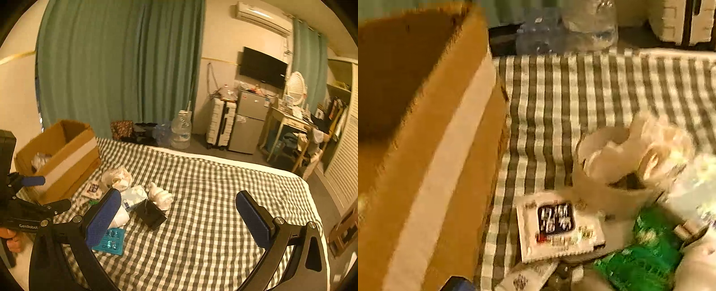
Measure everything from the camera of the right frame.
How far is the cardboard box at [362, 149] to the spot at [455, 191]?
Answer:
Just about 0.212 m.
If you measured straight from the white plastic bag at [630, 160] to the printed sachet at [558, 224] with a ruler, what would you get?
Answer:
It comes to 0.070 m.
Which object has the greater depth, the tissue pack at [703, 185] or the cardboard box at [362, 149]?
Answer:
The farther one is the cardboard box.
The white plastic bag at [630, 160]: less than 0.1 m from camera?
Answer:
nope
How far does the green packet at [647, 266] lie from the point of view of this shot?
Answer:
About 0.204 m.
